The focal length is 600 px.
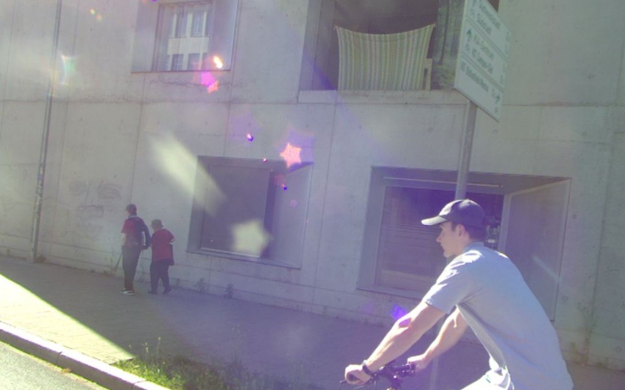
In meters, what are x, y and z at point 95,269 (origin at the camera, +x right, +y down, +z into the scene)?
(-4.93, 1.64, 13.63)

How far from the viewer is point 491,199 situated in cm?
1178

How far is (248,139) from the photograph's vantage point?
39.3ft

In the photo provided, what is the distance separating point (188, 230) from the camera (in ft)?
41.0

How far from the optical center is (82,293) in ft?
34.5

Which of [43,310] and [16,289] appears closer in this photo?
[43,310]

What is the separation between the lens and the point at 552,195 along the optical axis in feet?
30.5

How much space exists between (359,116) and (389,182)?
1256 millimetres

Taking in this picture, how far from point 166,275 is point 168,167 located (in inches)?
101

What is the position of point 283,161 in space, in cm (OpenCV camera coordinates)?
(-55, -59, 1148)

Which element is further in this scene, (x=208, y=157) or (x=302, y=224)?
(x=208, y=157)

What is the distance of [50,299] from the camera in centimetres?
944

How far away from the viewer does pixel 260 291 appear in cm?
1146

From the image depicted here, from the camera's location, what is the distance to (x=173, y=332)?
26.1 ft

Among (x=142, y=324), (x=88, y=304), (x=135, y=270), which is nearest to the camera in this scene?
(x=142, y=324)

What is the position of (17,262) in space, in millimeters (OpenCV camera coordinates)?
(-6980, 1550, 14217)

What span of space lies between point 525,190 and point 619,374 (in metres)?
3.02

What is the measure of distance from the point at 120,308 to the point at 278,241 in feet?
11.6

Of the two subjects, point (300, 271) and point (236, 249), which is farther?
point (236, 249)

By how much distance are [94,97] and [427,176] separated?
324 inches

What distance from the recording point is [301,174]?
37.5ft

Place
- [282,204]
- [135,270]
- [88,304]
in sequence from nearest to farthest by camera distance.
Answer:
[88,304], [135,270], [282,204]

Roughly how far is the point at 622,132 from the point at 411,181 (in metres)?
3.39
